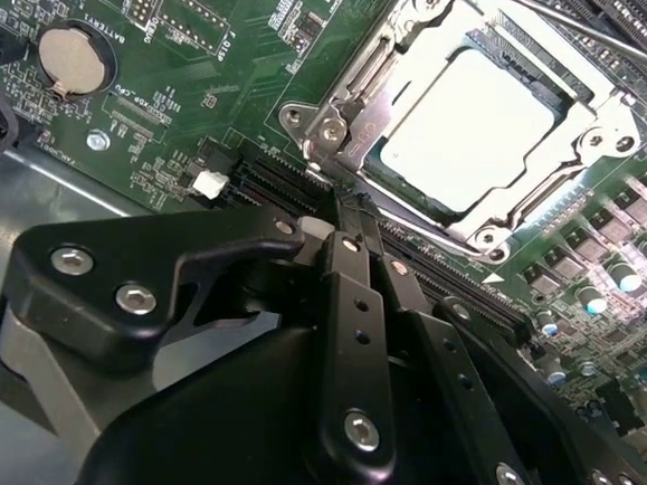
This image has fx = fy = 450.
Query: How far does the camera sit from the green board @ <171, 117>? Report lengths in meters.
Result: 0.148m.
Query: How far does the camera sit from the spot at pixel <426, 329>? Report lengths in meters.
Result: 0.096m.
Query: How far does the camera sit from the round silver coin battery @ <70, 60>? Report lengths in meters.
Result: 0.133m.
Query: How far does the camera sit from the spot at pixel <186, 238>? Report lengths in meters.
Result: 0.089m.
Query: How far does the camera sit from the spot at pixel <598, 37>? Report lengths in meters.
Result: 0.127m.
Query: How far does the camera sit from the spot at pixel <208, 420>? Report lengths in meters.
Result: 0.061m.
